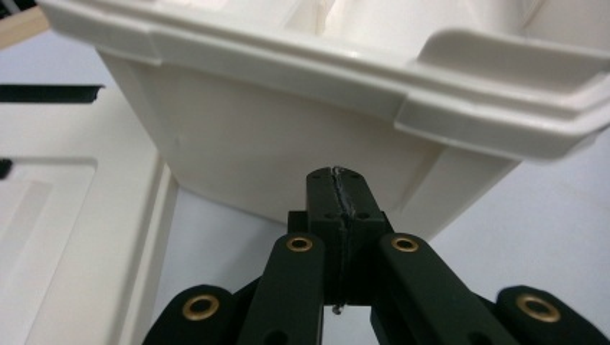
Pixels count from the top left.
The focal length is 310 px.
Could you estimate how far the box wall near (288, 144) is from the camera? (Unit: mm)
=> 121 millimeters
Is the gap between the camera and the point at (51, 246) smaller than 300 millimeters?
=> yes
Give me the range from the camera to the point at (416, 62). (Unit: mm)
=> 82 millimeters
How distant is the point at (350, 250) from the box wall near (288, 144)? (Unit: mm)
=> 56 millimeters
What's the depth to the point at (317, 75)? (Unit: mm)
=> 88 millimeters
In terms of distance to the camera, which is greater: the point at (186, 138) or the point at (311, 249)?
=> the point at (186, 138)
